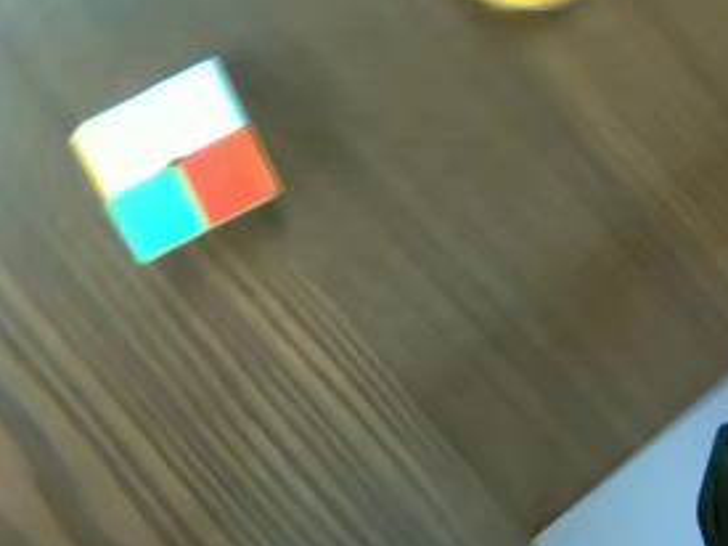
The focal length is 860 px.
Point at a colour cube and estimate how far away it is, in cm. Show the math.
Location: (173, 157)
Opposite edges: (103, 198), (246, 124)
Size in the image = √((246 − 103)² + (198 − 124)²) = 161 px
Real size ≈ 5.2 cm
Distance from the camera = focal length × real size ÷ size in the image = 860 × 5.2 ÷ 161 = 27.8 cm
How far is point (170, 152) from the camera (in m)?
0.28
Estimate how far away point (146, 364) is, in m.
0.33
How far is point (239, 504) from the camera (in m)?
0.34
